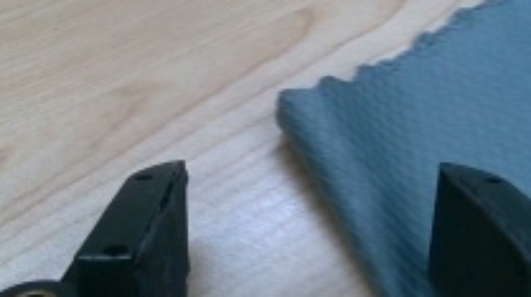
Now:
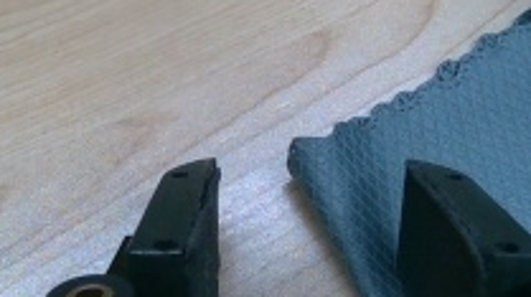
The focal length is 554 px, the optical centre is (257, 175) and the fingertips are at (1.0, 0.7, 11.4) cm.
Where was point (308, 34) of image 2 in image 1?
[294, 11]
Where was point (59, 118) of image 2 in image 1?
[59, 87]
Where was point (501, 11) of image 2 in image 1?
out of view
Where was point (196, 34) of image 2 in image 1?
[189, 12]
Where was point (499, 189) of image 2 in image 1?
[473, 146]
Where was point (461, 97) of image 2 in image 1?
[437, 65]
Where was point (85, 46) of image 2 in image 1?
[83, 24]
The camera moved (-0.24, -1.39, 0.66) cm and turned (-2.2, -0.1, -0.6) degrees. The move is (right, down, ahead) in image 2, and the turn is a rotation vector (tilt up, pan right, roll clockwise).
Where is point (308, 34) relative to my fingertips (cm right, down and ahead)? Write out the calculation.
Match in image 1: (294, 11)
Lens distortion: small
Corrected for the turn = (294, 11) rotated by (2.2, 0.1, 0.6) degrees = (297, -12)
Disparity in y = -12 - 34 = -46 px
Pixels from centre = -12 - 175 = -187 px
Depth = (focal length * move down - pixels from centre * move ahead) / disparity = (554 * (-1.39) - (-187) * 0.66) / (-46) = (-770.06 - (-123.42)) / (-46) = -646.64 / (-46) = 14.1 cm
Right of the camera = (x - centre x) * depth / focal length = (308 - 257) * 14.1 / 554 = 1.3 cm
Down from the camera = (y - centre y) * depth / focal length = (34 - 175) * 14.1 / 554 = -3.6 cm
Offset = (right, down, depth) - fingertips = (1.3, -3.6, 14.1) - (1.0, 0.7, 11.4) = (0.3, -4.3, 2.7) cm
Is that point where the fingertips would close? no
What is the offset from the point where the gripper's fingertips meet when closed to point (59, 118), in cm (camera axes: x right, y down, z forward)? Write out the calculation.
Match in image 1: (59, 87)
Lens distortion: small
Corrected for the turn = (59, 87) rotated by (2.2, 0.1, 0.6) degrees = (60, 63)
Disparity in y = 63 - 118 = -55 px
Pixels from centre = 63 - 175 = -112 px
Depth = (focal length * move down - pixels from centre * move ahead) / disparity = (554 * (-1.39) - (-112) * 0.66) / (-55) = (-770.06 - (-73.92)) / (-55) = -696.14 / (-55) = 12.7 cm
Right of the camera = (x - centre x) * depth / focal length = (59 - 257) * 12.7 / 554 = -4.5 cm
Down from the camera = (y - centre y) * depth / focal length = (118 - 175) * 12.7 / 554 = -1.3 cm
Offset = (right, down, depth) - fingertips = (-4.5, -1.3, 12.7) - (1.0, 0.7, 11.4) = (-5.5, -2.0, 1.3) cm
Is that point where the fingertips would close? no
